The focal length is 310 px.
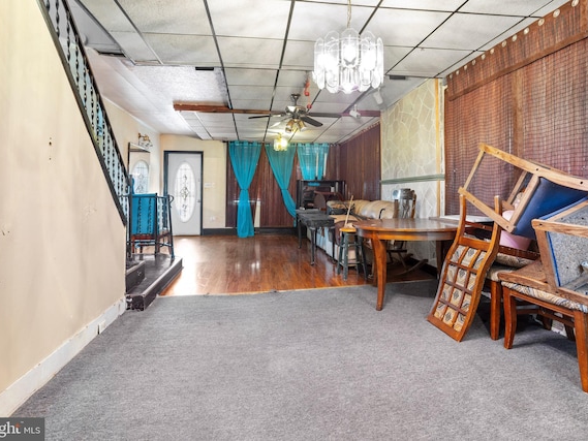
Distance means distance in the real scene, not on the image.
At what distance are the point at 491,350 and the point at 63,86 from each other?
3.14m

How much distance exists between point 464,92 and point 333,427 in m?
3.70

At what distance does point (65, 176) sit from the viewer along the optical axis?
6.24 feet

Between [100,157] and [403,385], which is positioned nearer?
[403,385]

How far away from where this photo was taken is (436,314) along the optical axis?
2.40 meters

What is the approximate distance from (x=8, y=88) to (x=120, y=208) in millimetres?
1393

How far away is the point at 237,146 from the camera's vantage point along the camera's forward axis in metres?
8.53

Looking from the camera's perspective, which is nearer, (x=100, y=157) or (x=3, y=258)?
(x=3, y=258)

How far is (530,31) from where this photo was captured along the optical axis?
2.66 metres

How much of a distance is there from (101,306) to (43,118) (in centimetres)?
137

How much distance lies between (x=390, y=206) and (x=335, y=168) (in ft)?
14.4

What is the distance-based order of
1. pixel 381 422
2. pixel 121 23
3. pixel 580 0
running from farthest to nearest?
pixel 121 23 → pixel 580 0 → pixel 381 422

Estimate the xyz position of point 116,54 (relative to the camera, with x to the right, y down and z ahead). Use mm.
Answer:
(-1980, -1859, 3494)

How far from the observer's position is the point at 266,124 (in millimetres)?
6590

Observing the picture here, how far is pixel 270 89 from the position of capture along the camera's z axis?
4.50 meters

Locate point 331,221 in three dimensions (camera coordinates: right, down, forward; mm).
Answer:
(557, 15, 4523)

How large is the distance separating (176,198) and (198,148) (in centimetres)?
154

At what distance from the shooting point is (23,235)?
5.09ft

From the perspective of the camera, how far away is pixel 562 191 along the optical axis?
1667 millimetres

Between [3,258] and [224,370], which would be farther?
[224,370]

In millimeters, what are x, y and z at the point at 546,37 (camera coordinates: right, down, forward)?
(2118, -1535, 2503)

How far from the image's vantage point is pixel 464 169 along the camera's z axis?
3469 mm

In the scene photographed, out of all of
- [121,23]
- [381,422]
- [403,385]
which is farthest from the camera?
[121,23]
